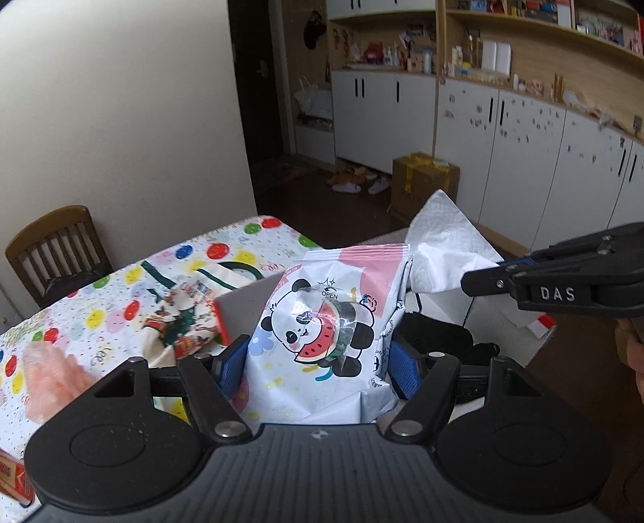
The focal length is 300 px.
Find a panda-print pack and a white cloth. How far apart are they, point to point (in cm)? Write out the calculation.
Panda-print pack: at (318, 347), depth ≈ 12.2 cm
White cloth: at (448, 248), depth ≈ 19.2 cm
Offset across the image ≈ 10.0 cm
Depth offset = 19.2 − 12.2 = 7.0 cm
Total distance = √(offset across the image² + depth offset²) = √(10.0² + 7.0²) = 12.2 cm
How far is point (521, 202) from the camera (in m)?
1.381
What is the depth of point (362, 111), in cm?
201.2
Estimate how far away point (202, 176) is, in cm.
113.6
